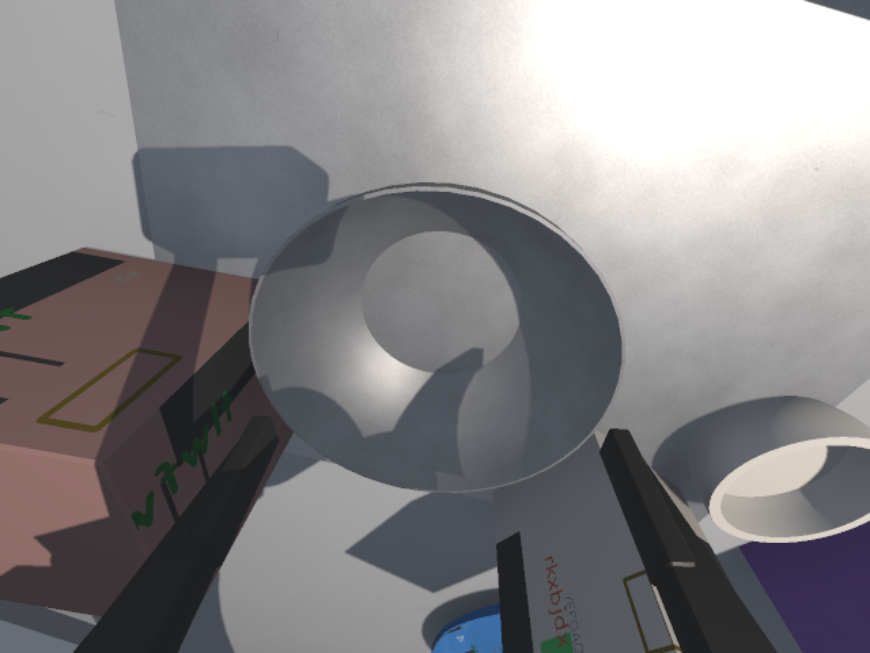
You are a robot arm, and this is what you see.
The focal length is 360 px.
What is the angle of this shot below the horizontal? 58 deg
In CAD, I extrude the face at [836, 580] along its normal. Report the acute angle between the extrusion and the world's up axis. 90 deg
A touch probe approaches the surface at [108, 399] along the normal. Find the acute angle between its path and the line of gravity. 90 deg
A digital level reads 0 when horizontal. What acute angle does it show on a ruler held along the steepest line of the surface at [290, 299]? 69 deg
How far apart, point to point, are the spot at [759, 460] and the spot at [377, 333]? 0.175 meters
